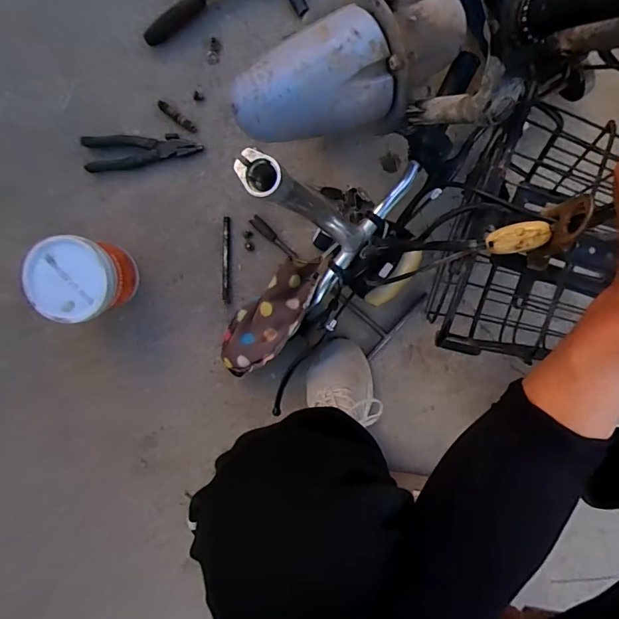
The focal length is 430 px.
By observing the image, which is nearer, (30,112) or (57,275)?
(57,275)

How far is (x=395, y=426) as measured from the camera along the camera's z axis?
73.1 centimetres

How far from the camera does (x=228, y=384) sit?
2.311ft

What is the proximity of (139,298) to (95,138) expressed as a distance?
271 mm

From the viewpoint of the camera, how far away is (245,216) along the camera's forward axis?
0.694m

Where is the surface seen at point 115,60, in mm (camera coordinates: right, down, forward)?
(-314, -404, 692)

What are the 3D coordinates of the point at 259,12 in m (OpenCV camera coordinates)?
(-0.077, -0.458, 0.657)

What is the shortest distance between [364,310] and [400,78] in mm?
366

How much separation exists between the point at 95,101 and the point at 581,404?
78.7cm

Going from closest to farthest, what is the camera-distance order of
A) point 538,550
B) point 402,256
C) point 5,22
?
point 538,550
point 402,256
point 5,22

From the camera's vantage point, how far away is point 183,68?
0.672m

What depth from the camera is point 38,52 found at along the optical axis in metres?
0.729

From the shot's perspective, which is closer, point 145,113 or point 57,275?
point 57,275

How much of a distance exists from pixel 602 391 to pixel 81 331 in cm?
68.5

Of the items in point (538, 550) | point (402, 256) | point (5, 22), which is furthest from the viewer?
point (5, 22)

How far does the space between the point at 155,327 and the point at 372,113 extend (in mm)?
489

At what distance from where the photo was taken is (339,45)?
40.1 centimetres

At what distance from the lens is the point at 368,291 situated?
0.619 meters

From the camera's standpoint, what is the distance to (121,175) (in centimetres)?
70.4

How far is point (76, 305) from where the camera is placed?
61.2 centimetres

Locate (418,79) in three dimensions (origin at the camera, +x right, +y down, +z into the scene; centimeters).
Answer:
(12.0, -25.3, 46.9)

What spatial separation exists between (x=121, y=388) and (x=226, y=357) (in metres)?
0.237

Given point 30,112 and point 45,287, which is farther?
point 30,112
